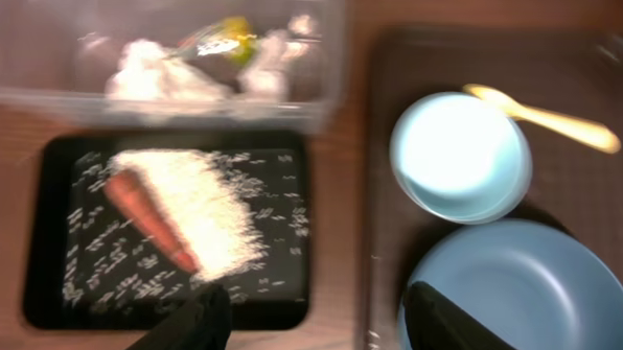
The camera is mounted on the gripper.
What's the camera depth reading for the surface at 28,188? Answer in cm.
37.4 cm.

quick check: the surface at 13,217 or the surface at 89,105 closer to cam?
The surface at 89,105.

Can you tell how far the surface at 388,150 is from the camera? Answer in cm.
36.3 cm.

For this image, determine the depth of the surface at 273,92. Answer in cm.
33.7 cm.

